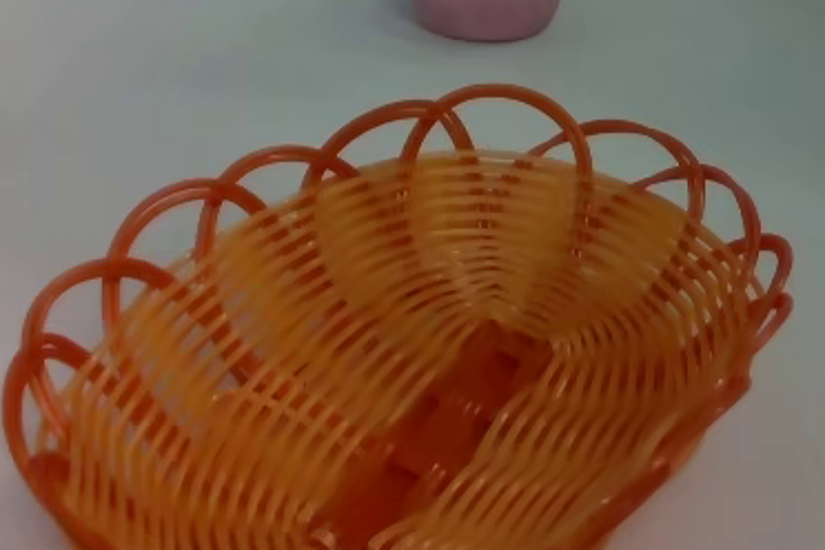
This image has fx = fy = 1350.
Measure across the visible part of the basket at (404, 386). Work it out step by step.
True span ≈ 12.5 cm
Edge pixels: (23, 344), (761, 344)
Span in pixels = 761 - 23 = 738 px
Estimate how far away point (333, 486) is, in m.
0.248
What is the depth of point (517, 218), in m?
0.311
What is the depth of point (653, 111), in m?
0.409
